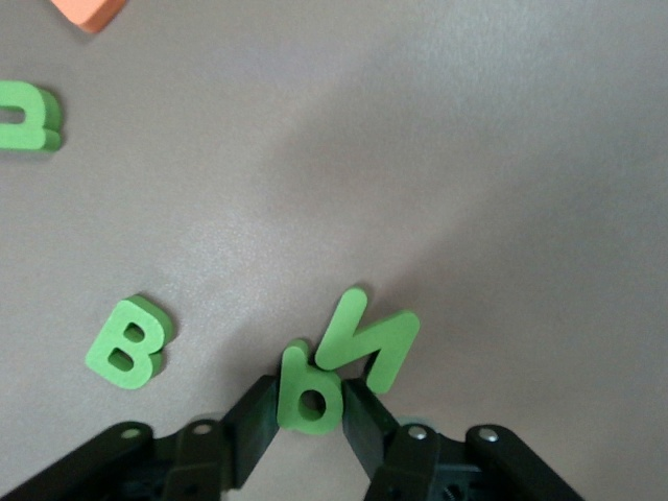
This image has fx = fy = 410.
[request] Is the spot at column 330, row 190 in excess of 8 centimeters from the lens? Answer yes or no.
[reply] yes
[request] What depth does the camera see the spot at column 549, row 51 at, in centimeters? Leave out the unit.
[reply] 14.1
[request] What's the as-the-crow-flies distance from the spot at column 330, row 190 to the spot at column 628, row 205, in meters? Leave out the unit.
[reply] 0.108
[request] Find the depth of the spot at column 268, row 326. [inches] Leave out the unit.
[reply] 6.1
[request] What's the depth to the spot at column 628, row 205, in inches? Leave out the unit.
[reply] 5.7
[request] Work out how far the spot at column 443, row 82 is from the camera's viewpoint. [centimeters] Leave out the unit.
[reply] 14.3
